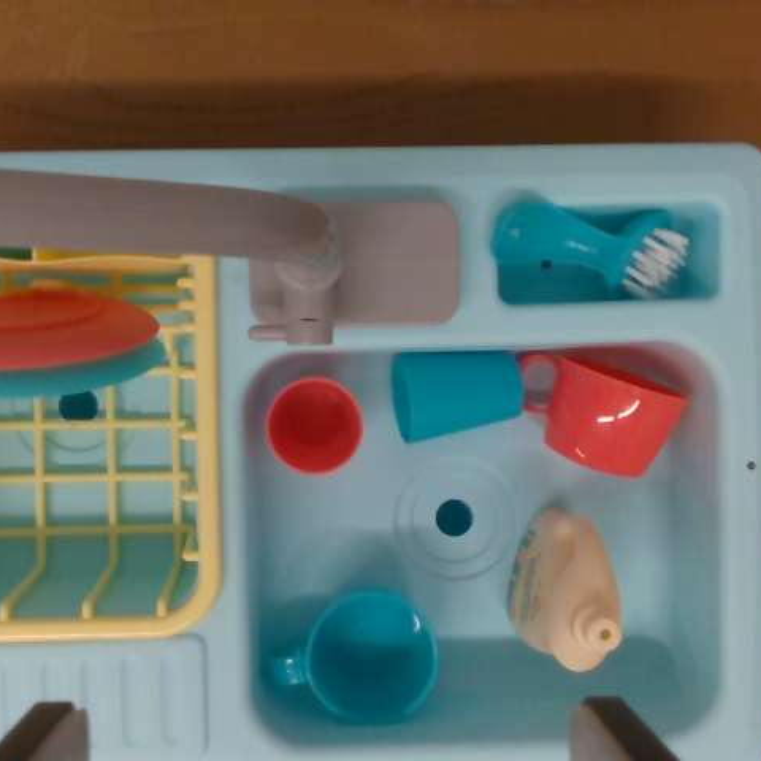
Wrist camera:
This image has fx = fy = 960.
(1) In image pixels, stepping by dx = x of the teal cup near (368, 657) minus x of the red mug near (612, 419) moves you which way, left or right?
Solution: left
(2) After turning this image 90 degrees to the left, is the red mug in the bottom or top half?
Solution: top
